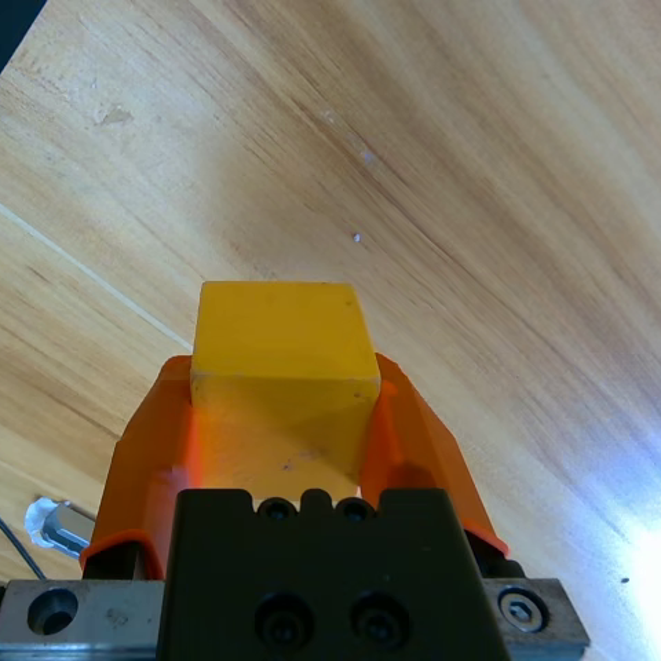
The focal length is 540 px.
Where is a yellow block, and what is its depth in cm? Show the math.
Location: (284, 372)
Edge pixels: (192, 391), (378, 391)
Apparent span = 378 - 192 = 186 px
Real span ~ 4.2 cm
Distance from the camera = focal length * real span / apparent span = 540 * 4.2 / 186 = 12.2 cm
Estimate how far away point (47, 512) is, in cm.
27.0
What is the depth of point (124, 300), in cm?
21.3
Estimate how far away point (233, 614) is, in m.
0.07
